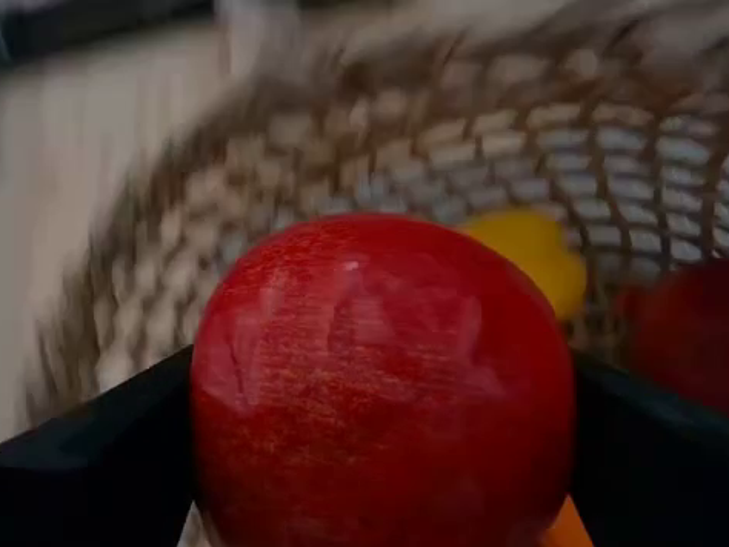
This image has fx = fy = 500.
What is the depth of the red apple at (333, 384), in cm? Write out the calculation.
Physical size ≈ 6.7 cm
Opposite edges: (191, 384), (572, 384)
Size in the image = 572 - 191 = 381 px
Depth = focal length * physical size / size in the image = 500 * 6.7 / 381 = 8.8 cm
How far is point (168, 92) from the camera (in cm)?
42.7
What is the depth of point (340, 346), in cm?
8.1
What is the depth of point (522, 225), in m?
0.251
